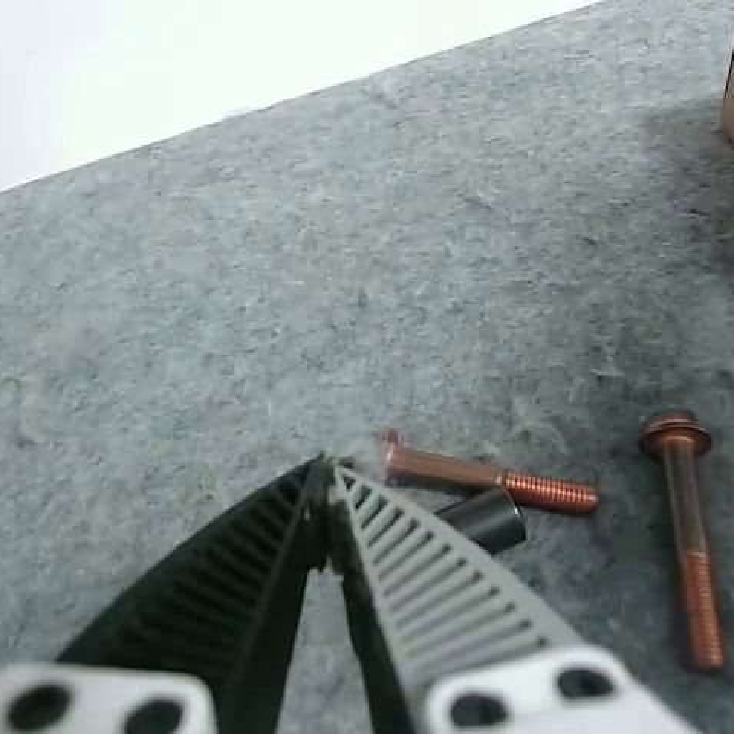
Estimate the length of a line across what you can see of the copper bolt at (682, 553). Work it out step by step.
Real size ≈ 7.0 cm
Endpoints: (673, 410), (690, 662)
Size in the image = √((690 - 673)² + (662 - 410)²) = 253 px
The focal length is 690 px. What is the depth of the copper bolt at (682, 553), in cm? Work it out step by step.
Distance = focal length · real size / size in the image = 690 · 7.0 / 253 = 19.1 cm
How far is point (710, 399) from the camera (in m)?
0.224
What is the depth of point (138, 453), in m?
0.254
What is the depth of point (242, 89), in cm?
41.5
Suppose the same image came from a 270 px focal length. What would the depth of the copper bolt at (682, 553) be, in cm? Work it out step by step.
Distance = focal length · real size / size in the image = 270 · 7.0 / 253 = 7.5 cm
